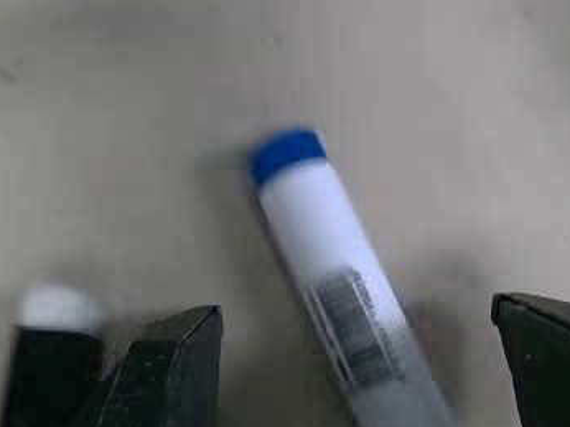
Find the distance between the slim white-barrelled marker at (358, 332) and the camera.
a) 48.2 centimetres b) 10.1 centimetres c) 105.5 centimetres d) 22.0 centimetres
Answer: b
What's the depth to point (46, 408)?
a) 36.0 centimetres b) 70.2 centimetres c) 9.5 centimetres d) 18.5 centimetres
Answer: c
distance from camera to point (310, 231)?
a) 6.3 centimetres b) 10.6 centimetres
Answer: b
